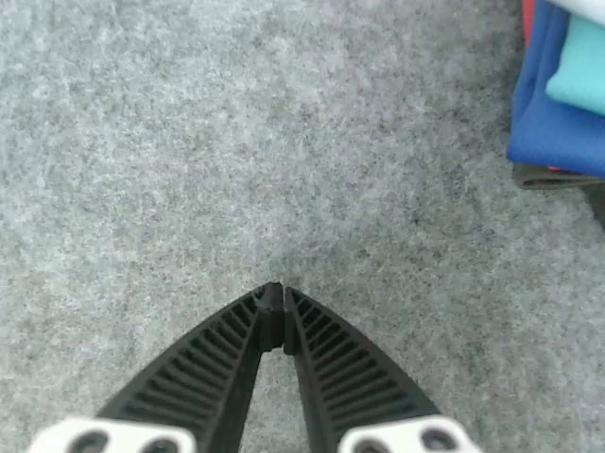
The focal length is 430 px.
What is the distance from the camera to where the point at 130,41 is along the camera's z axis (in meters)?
0.148

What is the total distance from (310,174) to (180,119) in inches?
1.89

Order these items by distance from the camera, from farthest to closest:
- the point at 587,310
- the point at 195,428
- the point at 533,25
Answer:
the point at 587,310, the point at 533,25, the point at 195,428

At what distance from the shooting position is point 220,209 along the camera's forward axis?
0.141 m

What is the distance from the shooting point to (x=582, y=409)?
131 mm

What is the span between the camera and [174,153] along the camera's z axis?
144mm

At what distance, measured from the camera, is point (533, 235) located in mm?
137

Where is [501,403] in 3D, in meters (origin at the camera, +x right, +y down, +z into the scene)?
(0.059, 0.055, 0.133)

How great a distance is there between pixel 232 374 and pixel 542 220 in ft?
0.353

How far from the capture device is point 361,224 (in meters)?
0.139

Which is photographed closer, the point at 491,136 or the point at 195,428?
the point at 195,428

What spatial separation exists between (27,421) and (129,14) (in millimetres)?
140

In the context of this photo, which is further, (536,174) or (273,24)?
(273,24)

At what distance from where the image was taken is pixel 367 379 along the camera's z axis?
0.291 feet

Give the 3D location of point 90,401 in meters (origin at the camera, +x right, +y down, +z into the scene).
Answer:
(-0.071, 0.056, 0.137)

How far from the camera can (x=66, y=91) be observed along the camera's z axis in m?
0.146

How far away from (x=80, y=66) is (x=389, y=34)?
0.349 feet

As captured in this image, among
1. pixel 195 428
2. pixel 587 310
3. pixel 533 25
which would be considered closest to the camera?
pixel 195 428

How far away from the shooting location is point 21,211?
143mm

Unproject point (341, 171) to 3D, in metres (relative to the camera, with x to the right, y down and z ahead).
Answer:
(0.010, -0.019, 0.141)

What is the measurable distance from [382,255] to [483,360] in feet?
0.148

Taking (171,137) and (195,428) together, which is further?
(171,137)

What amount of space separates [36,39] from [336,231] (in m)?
0.124
